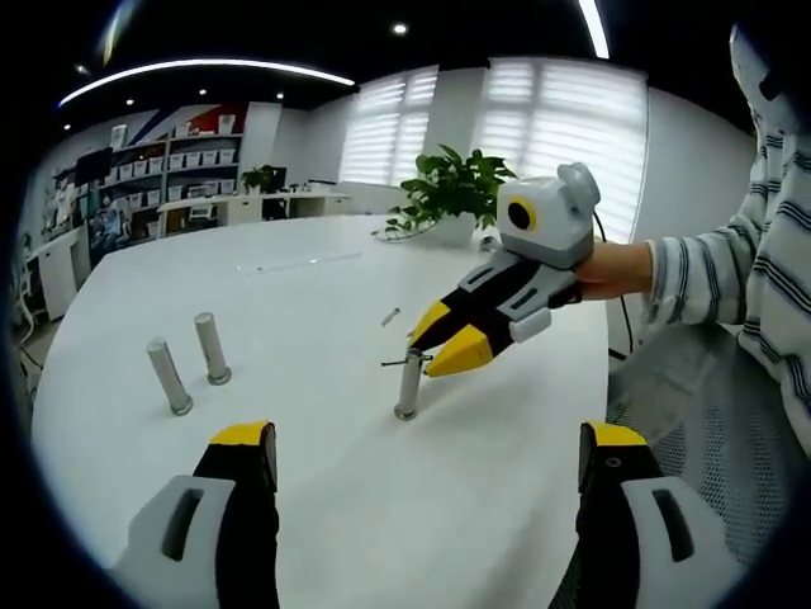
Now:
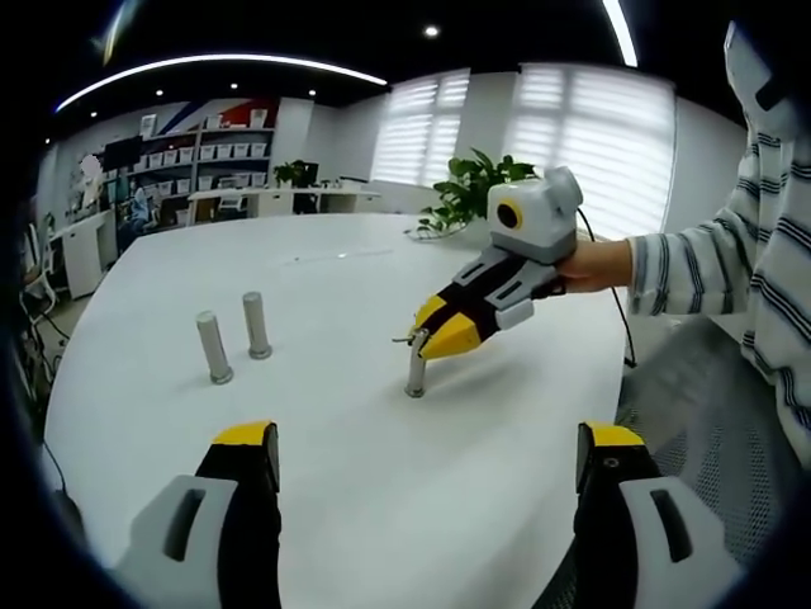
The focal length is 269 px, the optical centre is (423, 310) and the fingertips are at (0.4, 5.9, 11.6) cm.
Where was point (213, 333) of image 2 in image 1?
[165, 361]
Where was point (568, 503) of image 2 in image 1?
[570, 507]
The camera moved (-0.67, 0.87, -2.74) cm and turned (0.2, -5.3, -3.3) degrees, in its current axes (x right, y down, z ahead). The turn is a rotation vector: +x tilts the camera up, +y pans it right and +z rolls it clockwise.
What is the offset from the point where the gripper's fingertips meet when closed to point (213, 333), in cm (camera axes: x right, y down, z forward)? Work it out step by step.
In image 1: (165, 361)
Lens distortion: too large to triangulate
Estimated depth ~ 17.2 cm
Right of the camera ~ -17.5 cm
Down from the camera ~ 2.0 cm
Offset = (right, down, depth) - fingertips = (-17.5, 2.0, 17.2) - (0.4, 5.9, 11.6) = (-17.9, -3.9, 5.6) cm
Would closing now pinch that exact spot? no
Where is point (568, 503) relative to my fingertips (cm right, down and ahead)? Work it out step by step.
In image 1: (570, 507)
Lens distortion: too large to triangulate
Estimated depth ~ 14.5 cm
Right of the camera ~ 11.2 cm
Down from the camera ~ 14.9 cm
Offset = (right, down, depth) - fingertips = (11.2, 14.9, 14.5) - (0.4, 5.9, 11.6) = (10.8, 9.0, 2.9) cm
Would closing now pinch that exact spot? no
